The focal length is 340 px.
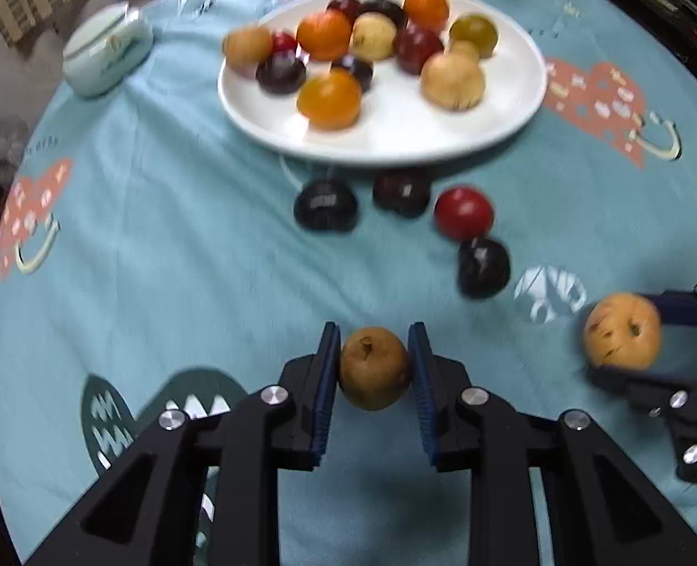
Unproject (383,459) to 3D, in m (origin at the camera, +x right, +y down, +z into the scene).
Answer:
(0.015, 0.085, 0.147)

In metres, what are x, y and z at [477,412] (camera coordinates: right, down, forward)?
(0.031, 0.032, 0.075)

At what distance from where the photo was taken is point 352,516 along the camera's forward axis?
0.452 ft

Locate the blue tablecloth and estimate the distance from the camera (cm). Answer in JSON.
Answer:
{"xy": [162, 248], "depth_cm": 20.2}

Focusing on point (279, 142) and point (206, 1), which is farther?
point (206, 1)

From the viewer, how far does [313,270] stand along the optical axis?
18.5 centimetres

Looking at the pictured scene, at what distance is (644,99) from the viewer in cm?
20.1

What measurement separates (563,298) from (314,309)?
13.8cm

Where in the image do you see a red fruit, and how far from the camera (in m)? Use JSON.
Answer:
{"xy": [464, 212], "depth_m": 0.164}

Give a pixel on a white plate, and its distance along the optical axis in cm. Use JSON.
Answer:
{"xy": [405, 131], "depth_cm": 20.5}

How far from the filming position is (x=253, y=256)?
19.2cm

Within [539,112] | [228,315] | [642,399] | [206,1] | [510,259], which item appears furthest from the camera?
[206,1]

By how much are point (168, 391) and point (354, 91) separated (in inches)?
8.31

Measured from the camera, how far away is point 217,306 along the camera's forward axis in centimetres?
18.4

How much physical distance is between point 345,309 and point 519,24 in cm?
35.0

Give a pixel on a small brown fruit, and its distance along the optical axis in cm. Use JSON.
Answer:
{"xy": [374, 368], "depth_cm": 10.7}

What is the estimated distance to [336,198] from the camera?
17.6 cm

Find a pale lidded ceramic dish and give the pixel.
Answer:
(106, 50)

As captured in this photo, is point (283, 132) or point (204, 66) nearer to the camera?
point (283, 132)

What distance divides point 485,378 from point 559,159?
0.516 feet

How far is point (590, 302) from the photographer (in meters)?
0.160

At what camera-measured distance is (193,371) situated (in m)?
0.171
